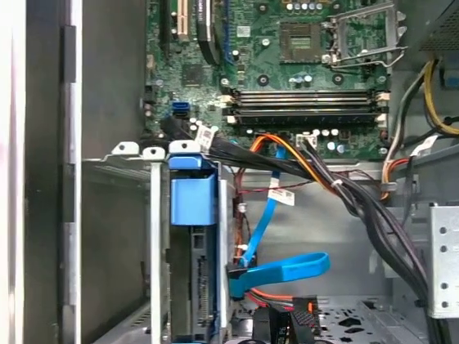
Camera-to-square chip at 300,42 range in inches? Just the number.
Answer: 12.8
how wide the square chip at 300,42 is in inches? Just the number.
Answer: 1.6
Measure how far the square chip at 300,42 and the green motherboard at 272,41 are from each other. Report lengths in inches. Just the number.
Answer: 1.1
Quick one: depth of the green motherboard in inches? Just the number.
Answer: 12.9
